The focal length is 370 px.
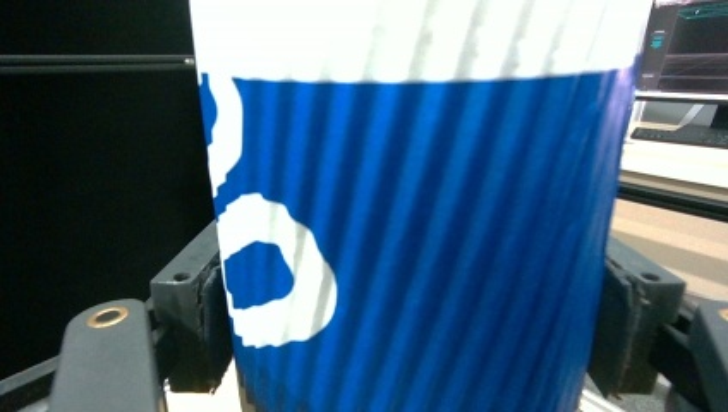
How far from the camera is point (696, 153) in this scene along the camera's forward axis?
116.3 centimetres

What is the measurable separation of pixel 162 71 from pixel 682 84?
1.81 metres

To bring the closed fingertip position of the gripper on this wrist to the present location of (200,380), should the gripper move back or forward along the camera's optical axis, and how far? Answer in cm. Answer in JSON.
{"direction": "back", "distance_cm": 4.4}

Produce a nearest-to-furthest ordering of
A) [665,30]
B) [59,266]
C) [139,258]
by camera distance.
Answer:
[59,266] < [139,258] < [665,30]

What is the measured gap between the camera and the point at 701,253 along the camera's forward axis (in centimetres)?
114.4

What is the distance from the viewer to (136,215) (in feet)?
3.62

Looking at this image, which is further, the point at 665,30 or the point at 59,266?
the point at 665,30

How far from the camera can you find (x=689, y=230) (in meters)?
1.15

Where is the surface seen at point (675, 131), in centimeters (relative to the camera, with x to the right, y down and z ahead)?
(116.6, -27.7, 138.2)

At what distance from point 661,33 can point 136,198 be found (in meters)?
1.94

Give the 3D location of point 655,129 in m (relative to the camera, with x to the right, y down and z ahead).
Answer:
(1.100, -0.287, 1.396)

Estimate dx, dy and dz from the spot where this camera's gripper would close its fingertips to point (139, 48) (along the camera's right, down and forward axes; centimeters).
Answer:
(-58.9, -41.4, 85.0)

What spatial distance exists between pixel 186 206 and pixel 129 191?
0.17 metres

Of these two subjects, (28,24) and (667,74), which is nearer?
(28,24)

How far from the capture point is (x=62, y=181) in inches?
37.40

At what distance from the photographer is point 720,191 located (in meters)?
1.03

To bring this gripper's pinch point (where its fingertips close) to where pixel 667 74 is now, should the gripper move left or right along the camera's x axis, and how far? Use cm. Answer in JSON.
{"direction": "right", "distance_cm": 116.8}

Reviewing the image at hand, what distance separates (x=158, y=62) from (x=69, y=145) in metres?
0.31

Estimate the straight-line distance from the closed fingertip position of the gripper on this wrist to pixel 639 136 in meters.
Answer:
1.58

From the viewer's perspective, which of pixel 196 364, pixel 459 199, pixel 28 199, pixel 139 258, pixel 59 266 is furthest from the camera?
pixel 139 258

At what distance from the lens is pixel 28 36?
82.1cm

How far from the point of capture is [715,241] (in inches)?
43.90

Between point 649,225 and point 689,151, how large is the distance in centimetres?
25.8

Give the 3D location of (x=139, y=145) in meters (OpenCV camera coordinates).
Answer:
(-0.626, -0.170, 1.040)

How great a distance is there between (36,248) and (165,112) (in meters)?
0.48

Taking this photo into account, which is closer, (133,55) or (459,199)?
(459,199)

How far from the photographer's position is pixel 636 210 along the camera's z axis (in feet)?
4.06
